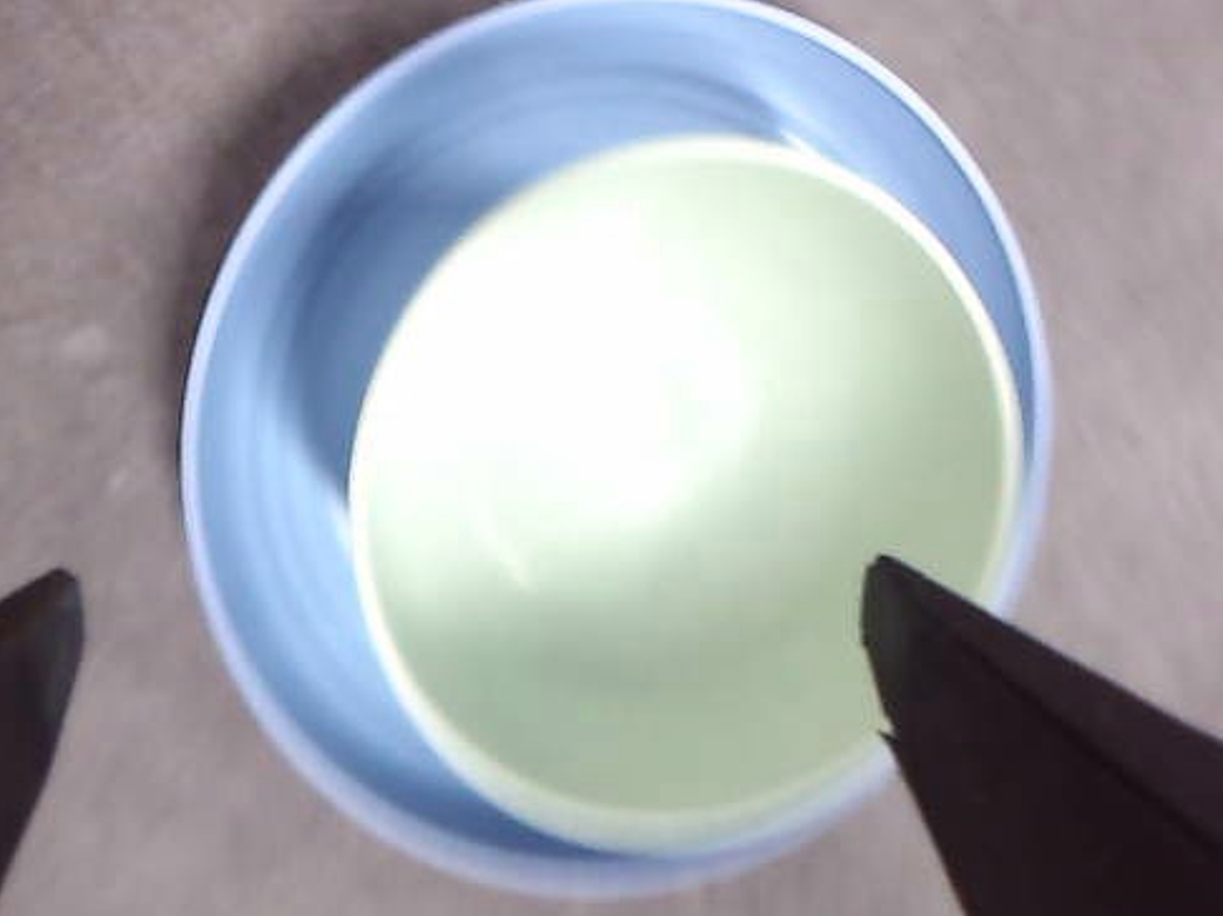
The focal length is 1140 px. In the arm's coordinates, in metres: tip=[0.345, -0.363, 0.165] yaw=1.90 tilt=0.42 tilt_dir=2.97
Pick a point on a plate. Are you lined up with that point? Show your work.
Plate: at (283, 446)
Spot straight below the gripper: (379, 484)
Error right in the image ≈ -0.015 m
Error up in the image ≈ 0.004 m
Image right, in the arm's axes = (cos(yaw), sin(yaw)) = (cos(1.90), sin(1.90)) = (-0.323, 0.946)
Image up, in the arm's axes = (-sin(yaw), cos(yaw)) = (-0.946, -0.323)
Move = error right × image right + error up × image up = -0.015 × (-0.323, 0.946) + 0.004 × (-0.946, -0.323) = (0.001, -0.015) m
New position = tip + move = (0.345, -0.363) + (0.001, -0.015) = (0.346, -0.378) m
Length of the move = √(0.001² + (-0.015)²) = 0.015 m
Lined up (within 0.02 m)? 0.015 < 0.02, so yes
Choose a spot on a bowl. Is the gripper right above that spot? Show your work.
Bowl: at (685, 471)
Spot straight below the gripper: (379, 484)
Error right in the image ≈ 0.082 m
Error up in the image ≈ -0.006 m
Image right, in the arm's axes = (cos(yaw), sin(yaw)) = (cos(1.90), sin(1.90)) = (-0.323, 0.946)
Image up, in the arm's axes = (-sin(yaw), cos(yaw)) = (-0.946, -0.323)
Move = error right × image right + error up × image up = 0.082 × (-0.323, 0.946) + (-0.006) × (-0.946, -0.323) = (-0.021, 0.080) m
New position = tip + move = (0.345, -0.363) + (-0.021, 0.080) = (0.324, -0.283) m
Length of the move = √((-0.021)² + 0.080²) = 0.083 m
Lined up (within 0.02 m)? 0.083 ≥ 0.02, so no
